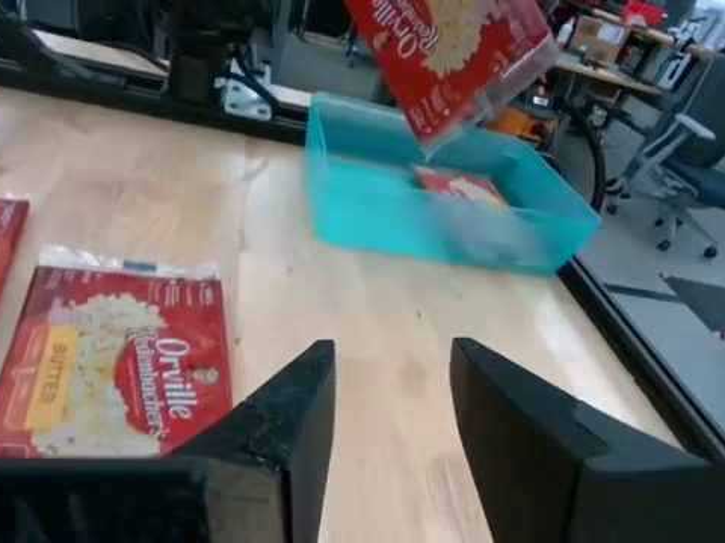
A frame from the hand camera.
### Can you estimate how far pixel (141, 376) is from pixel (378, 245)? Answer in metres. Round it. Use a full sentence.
Measured point to point, pixel (378, 245) and pixel (141, 376) are 0.2 m apart.

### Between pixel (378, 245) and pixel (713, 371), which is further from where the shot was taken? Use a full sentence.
Comparing pixel (713, 371) with pixel (378, 245), the object at greater depth is pixel (713, 371).

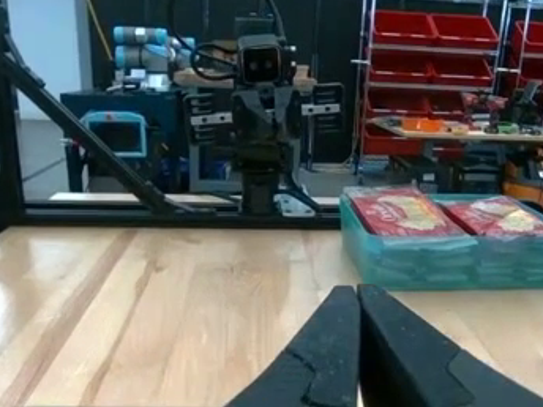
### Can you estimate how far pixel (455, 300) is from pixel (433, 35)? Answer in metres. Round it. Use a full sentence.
Measured point to point, pixel (433, 35) and pixel (455, 300) are 3.7 m apart.

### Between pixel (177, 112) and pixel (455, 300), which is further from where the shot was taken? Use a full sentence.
Comparing pixel (455, 300) with pixel (177, 112), the object at greater depth is pixel (177, 112).

